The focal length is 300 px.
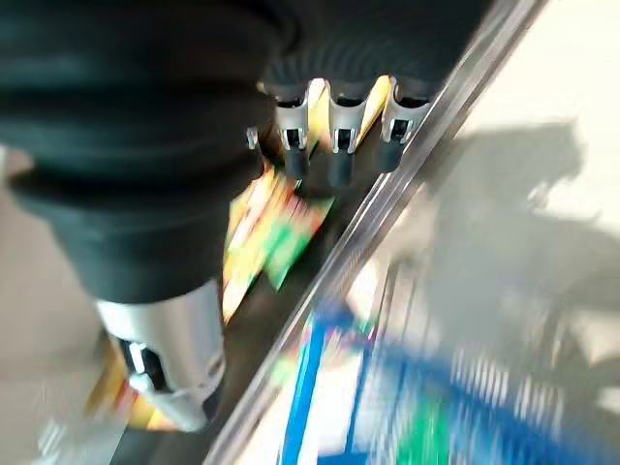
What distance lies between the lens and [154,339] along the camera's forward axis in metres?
0.073

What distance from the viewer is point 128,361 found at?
3.00 inches

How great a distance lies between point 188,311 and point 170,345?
10mm

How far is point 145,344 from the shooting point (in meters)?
0.074

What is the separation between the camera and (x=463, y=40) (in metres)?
0.080

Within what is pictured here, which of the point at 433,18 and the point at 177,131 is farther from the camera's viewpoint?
the point at 433,18

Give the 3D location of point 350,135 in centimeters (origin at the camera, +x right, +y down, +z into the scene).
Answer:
(3.0, -6.2, 16.9)

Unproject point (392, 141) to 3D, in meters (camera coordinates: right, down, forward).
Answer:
(0.050, -0.054, 0.158)

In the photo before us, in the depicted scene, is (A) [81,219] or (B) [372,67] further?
(B) [372,67]

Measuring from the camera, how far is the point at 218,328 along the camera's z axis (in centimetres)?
8.4

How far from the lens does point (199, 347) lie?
0.256ft

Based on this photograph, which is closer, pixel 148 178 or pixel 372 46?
pixel 148 178

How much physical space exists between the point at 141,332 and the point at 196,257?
2.3 centimetres

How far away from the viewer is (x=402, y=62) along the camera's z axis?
8.4 cm

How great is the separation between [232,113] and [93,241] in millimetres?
36

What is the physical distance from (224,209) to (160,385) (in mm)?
50

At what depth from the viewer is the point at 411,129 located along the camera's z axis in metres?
0.150

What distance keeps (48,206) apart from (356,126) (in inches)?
5.79

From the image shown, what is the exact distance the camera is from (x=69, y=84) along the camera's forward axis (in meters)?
0.045

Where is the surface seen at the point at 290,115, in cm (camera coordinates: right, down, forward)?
(-0.3, -6.7, 15.7)
